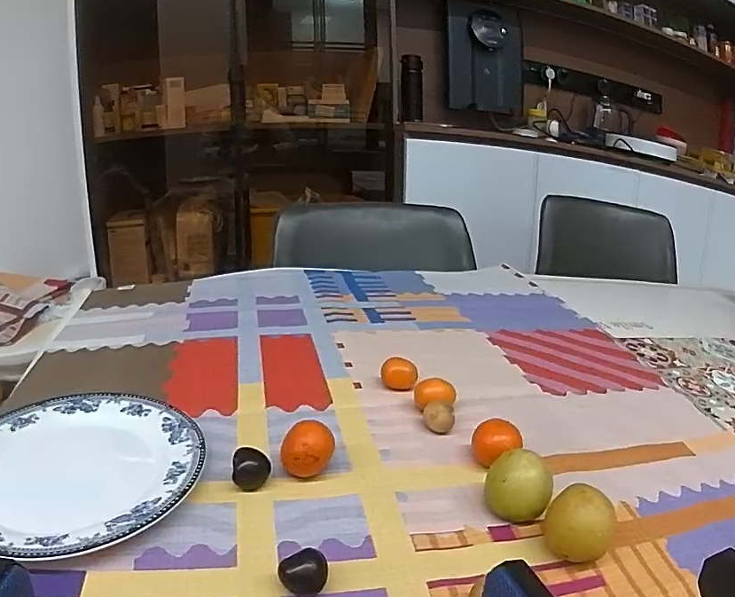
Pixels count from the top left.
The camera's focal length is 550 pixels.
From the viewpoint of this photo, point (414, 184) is 1.41 metres away.
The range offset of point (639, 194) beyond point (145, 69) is 0.23 metres.
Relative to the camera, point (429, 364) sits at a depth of 0.58 metres.
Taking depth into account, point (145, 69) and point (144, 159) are 0.26 metres apart.
